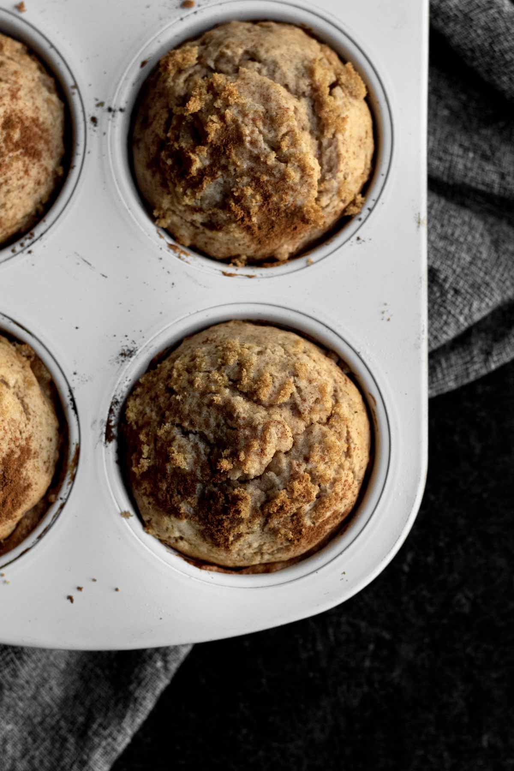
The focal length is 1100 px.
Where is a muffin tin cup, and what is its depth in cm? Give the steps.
Position in the image: (318, 338)
Edge pixels: (114, 398), (387, 472)
Span in the image = √((387 − 114)² + (472 − 398)²) = 283 px
Physical span ≈ 7.1 cm
Distance from the camera = focal length × physical span / span in the image = 1100 × 7.1 / 283 = 27.6 cm
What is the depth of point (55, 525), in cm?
27.6
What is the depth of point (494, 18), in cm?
32.1
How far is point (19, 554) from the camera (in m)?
0.28
